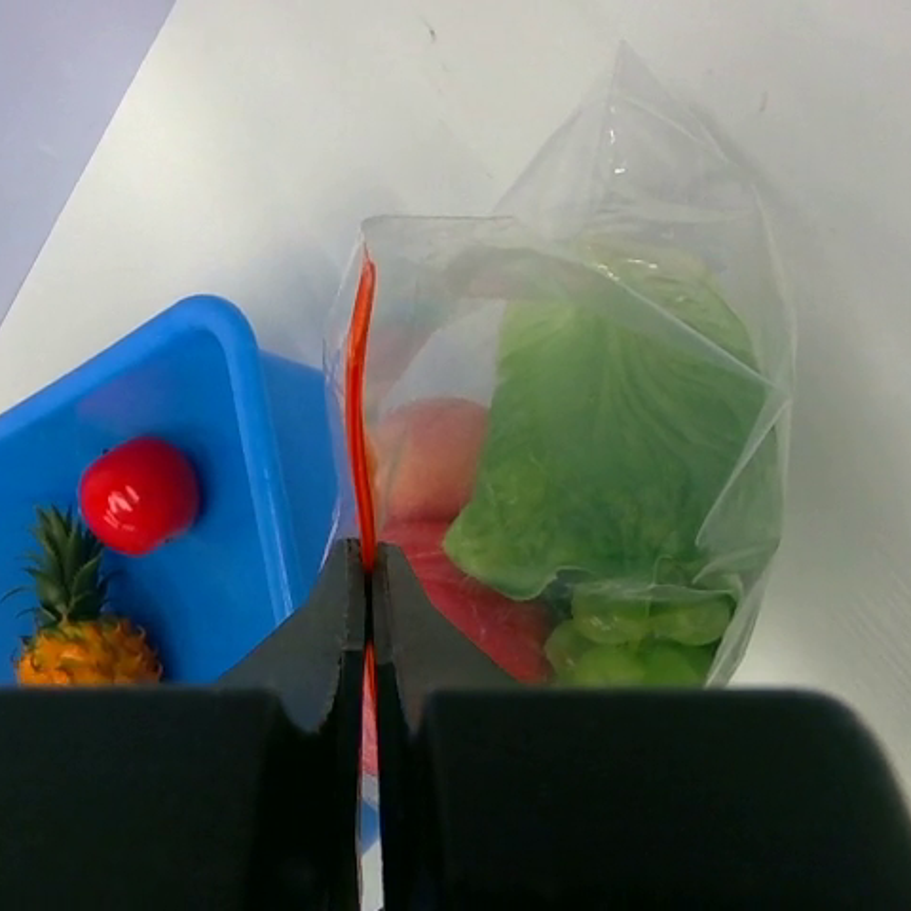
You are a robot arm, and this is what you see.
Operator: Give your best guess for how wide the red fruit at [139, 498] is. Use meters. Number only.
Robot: 0.077
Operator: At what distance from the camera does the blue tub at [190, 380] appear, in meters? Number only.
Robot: 0.438
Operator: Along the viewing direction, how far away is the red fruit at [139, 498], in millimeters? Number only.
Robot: 494
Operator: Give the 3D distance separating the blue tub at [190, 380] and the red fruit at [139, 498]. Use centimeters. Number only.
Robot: 10.3
